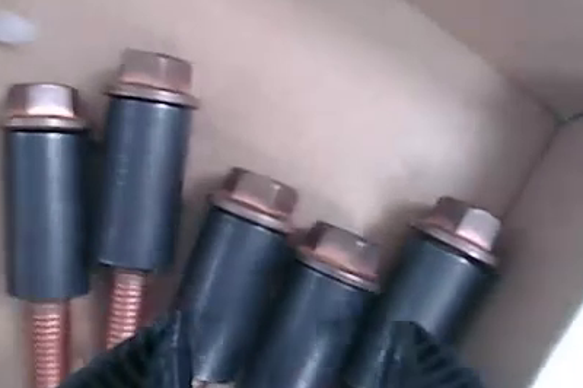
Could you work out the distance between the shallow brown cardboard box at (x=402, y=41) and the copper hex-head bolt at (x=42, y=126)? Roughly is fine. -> ~9 cm
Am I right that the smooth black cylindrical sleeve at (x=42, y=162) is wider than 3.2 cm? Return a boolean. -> false
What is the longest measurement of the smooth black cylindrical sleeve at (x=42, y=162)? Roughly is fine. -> ~4 cm
